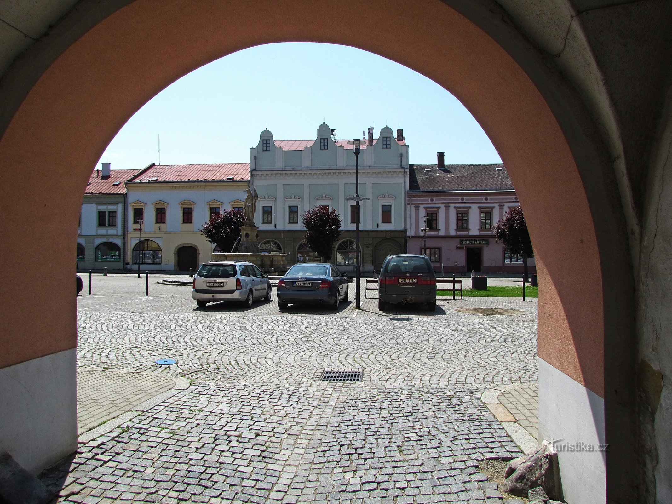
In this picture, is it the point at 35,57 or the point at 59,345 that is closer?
the point at 35,57

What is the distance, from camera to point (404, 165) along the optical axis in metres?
48.2

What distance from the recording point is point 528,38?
271 cm

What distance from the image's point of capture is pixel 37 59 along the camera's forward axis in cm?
294

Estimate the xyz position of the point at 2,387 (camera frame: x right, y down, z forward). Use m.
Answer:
(-2.22, 0.91, 3.14)

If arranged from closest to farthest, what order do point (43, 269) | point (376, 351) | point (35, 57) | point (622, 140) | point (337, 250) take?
point (622, 140), point (35, 57), point (43, 269), point (376, 351), point (337, 250)

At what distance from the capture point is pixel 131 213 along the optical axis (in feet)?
171

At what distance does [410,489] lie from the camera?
3.17m

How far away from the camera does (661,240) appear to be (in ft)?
7.17

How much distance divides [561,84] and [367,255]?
4474 cm

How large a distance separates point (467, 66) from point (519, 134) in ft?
1.93

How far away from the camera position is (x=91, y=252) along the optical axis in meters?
52.1

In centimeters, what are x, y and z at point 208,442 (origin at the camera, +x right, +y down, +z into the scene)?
(-106, 160, 393)

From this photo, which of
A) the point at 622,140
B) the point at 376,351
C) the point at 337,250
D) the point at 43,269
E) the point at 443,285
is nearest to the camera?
the point at 622,140

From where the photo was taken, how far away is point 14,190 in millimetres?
3168

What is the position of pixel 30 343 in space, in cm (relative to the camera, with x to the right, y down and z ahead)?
(-219, 66, 337)

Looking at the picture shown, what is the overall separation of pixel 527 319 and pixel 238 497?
34.8 feet

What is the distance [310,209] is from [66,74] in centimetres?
4265

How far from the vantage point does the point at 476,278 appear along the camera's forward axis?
73.1 feet

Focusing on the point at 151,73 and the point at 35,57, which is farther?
the point at 151,73

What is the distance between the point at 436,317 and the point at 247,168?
44846mm

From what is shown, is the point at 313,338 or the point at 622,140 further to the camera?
the point at 313,338

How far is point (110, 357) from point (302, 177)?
4302 cm
